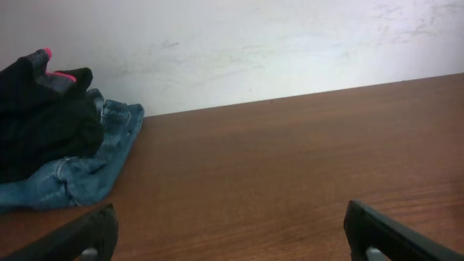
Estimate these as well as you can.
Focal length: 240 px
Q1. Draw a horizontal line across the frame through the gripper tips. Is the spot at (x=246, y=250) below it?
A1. Yes.

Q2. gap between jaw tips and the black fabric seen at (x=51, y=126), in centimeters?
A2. About 37.2 centimeters.

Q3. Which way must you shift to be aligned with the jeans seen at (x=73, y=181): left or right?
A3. Left.

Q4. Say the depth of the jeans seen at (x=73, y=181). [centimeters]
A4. About 33.3 centimeters.

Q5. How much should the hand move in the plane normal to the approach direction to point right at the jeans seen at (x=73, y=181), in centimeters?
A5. 22.7 centimeters to the left / 13.7 centimeters down.

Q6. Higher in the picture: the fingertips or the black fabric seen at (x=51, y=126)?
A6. The black fabric seen at (x=51, y=126).

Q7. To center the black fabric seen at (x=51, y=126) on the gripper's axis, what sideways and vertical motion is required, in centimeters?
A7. 27.1 centimeters to the left / 7.3 centimeters down.

